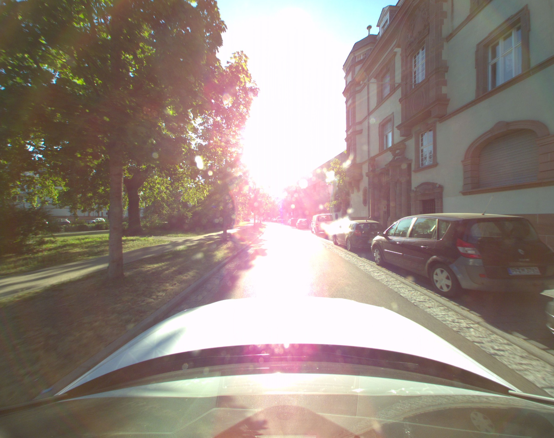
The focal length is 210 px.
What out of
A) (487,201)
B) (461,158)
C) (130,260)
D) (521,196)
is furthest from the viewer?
(461,158)

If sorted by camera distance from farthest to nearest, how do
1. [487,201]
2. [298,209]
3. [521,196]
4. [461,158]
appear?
1. [298,209]
2. [461,158]
3. [487,201]
4. [521,196]

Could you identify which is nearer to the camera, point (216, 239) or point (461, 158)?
point (461, 158)

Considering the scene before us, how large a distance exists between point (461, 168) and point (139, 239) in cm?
1768

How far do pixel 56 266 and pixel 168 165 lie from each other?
468 centimetres

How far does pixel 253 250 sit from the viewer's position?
9755mm

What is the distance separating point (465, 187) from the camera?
10064 mm

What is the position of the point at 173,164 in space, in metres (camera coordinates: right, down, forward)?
(-2.60, -1.26, 5.01)

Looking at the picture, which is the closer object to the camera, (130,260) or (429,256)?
(429,256)

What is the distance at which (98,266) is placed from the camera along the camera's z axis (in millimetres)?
5974

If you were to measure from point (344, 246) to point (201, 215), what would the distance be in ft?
53.6

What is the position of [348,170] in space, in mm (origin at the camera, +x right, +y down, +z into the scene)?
(7219, -4942, 22205)

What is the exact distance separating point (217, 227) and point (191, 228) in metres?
8.49

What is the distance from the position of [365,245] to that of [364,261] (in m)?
1.89

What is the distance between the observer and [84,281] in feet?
14.4

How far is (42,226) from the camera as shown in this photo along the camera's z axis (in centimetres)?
695

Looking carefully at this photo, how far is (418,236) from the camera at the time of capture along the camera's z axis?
513cm

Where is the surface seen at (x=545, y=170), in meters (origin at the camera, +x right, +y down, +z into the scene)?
(9.27, -1.64, 7.26)

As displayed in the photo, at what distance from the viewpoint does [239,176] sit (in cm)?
1298

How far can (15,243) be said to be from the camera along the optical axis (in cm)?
688

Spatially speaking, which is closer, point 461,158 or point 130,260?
point 130,260

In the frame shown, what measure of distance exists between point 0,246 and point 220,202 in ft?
109

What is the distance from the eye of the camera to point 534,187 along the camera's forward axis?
7.58m
